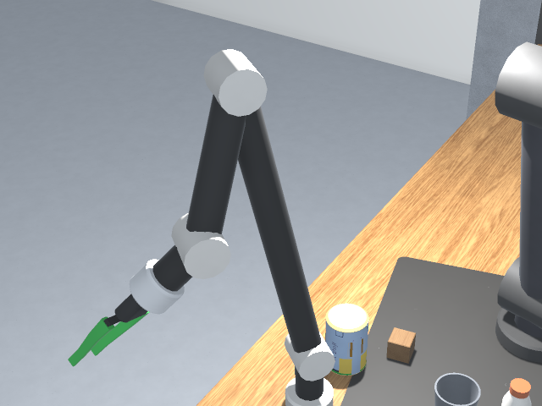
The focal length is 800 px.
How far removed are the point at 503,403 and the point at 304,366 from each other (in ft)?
1.02

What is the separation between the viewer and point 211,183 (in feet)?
3.29

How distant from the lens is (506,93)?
1.12 metres

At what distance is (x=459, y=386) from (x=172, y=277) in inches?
20.77

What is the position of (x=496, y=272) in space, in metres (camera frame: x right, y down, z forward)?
(0.463, 0.143, 1.644)

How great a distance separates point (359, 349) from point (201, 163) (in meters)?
0.54

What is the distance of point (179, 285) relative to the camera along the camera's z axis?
1.05 m

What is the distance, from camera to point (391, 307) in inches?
61.40

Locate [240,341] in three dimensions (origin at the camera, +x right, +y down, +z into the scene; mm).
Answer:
(-103, 474, 2746)

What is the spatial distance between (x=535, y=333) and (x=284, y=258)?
0.56 meters

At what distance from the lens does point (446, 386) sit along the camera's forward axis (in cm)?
127.7

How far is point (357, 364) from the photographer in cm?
139.8

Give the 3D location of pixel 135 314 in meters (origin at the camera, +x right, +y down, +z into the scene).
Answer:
(-0.180, 0.149, 1.071)

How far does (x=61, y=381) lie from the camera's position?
2.61 meters

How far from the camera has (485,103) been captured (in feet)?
7.50

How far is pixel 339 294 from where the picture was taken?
1599mm
